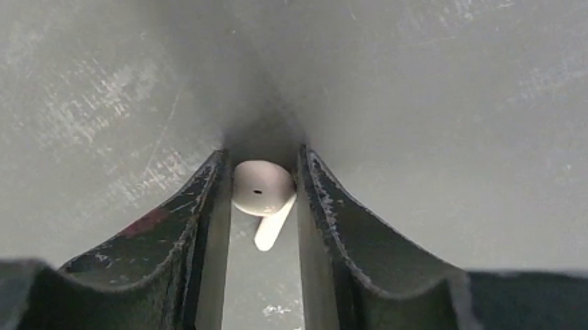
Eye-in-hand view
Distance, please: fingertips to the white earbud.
0.9 centimetres

